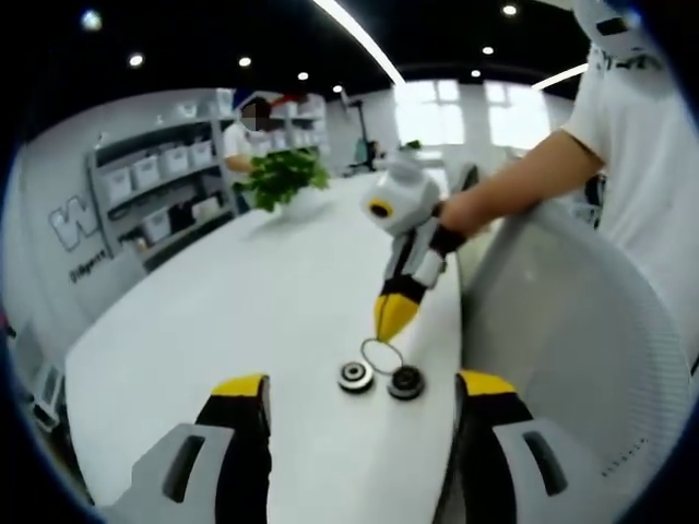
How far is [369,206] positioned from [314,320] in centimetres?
21.7

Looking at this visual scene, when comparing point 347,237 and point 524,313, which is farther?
point 347,237

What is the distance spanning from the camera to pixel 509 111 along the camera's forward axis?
327.9 centimetres

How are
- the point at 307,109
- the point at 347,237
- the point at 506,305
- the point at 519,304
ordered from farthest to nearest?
the point at 307,109 > the point at 347,237 > the point at 506,305 > the point at 519,304

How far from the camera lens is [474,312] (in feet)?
1.044

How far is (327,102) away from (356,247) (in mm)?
5155

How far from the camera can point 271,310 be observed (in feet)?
1.361

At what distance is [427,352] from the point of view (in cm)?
28.1

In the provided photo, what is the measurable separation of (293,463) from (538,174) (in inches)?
16.91

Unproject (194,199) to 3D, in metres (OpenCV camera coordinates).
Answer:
(-2.012, -0.849, 2.268)

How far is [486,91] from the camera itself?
10.682 feet

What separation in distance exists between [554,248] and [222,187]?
330.4cm

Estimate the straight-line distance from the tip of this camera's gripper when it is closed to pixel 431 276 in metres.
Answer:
0.127

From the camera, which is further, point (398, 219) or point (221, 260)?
point (221, 260)

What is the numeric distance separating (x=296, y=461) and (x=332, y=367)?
0.136m

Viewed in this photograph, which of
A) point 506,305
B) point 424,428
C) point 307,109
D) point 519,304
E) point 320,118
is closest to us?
point 424,428

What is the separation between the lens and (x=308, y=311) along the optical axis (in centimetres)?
39.6

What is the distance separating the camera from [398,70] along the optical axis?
353.0 centimetres

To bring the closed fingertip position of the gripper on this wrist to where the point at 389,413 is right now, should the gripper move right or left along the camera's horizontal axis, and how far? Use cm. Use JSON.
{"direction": "right", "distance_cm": 3.1}

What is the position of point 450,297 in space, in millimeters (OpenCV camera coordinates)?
(156, 50, 367)

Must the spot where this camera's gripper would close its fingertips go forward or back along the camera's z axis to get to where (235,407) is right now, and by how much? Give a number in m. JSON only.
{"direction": "back", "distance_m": 0.042}

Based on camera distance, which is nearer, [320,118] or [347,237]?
[347,237]

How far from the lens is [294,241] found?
0.715 metres

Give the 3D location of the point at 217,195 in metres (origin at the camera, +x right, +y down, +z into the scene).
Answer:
(-1.781, -0.916, 2.472)

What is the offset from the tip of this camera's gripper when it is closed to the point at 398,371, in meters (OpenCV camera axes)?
(0.042, 0.059, 0.127)

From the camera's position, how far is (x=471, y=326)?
311 millimetres

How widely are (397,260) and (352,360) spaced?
14.4 cm
